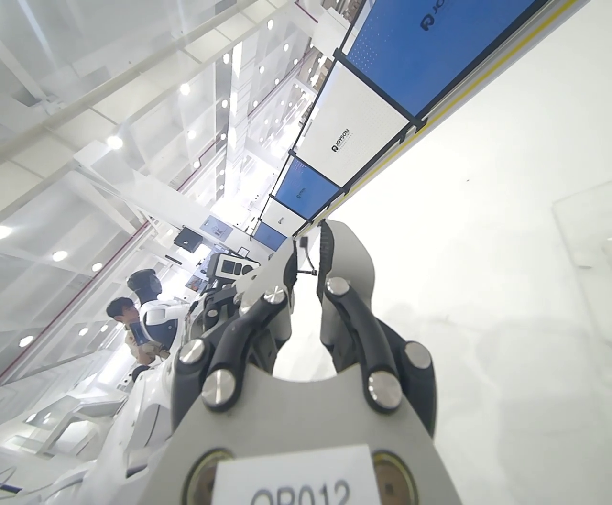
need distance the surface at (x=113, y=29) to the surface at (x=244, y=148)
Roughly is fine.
Around 2.8 m.
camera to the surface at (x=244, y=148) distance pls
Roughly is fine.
About 5.3 m from the camera.
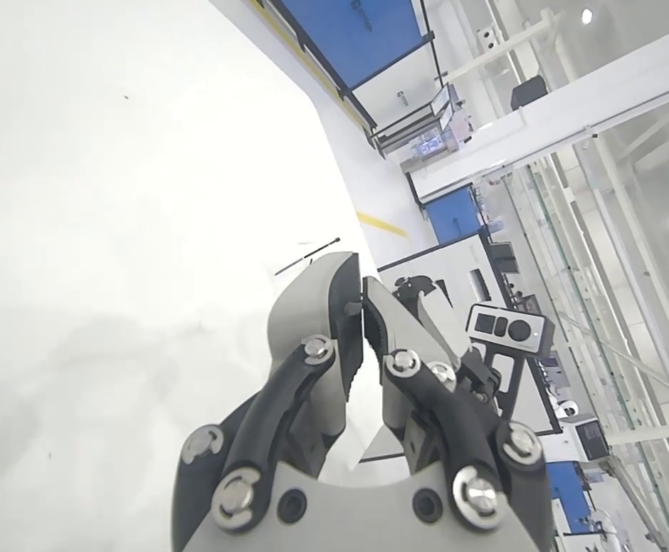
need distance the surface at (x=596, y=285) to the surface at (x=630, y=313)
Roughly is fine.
Around 0.4 m.
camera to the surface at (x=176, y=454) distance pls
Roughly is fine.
About 0.2 m from the camera.
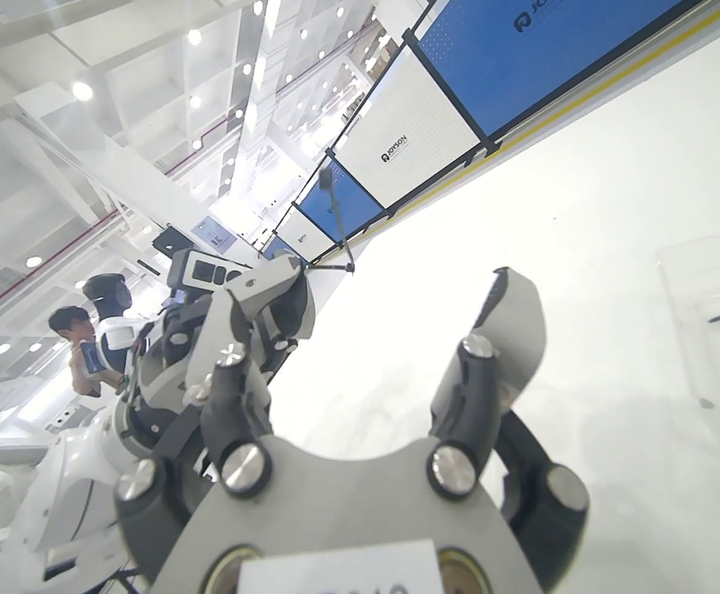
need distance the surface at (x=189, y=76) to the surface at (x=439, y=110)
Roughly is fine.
Around 3.6 m.
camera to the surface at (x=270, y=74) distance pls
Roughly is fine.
About 4.2 m from the camera.
